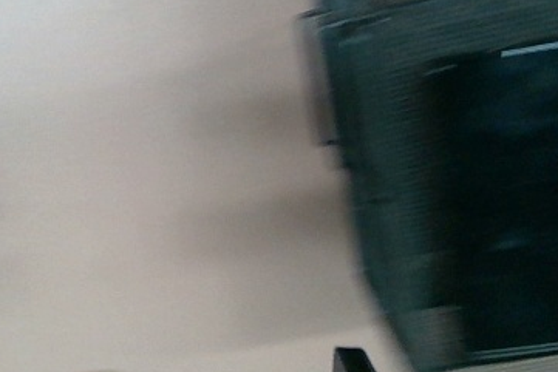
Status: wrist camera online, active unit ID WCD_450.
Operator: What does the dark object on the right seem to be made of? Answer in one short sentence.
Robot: Its casing looks like dark plastic, though the blur makes it hard to be sure.
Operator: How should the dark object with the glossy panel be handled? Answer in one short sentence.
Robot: Grip it gently by its outer casing and avoid pressing on the shiny panel.
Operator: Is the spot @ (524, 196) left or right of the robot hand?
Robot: Right
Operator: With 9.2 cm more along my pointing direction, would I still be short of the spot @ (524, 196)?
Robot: Yes
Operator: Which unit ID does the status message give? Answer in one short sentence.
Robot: The active unit ID is WCD_450.
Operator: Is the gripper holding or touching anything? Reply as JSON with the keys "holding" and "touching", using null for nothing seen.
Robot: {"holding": null, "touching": null}
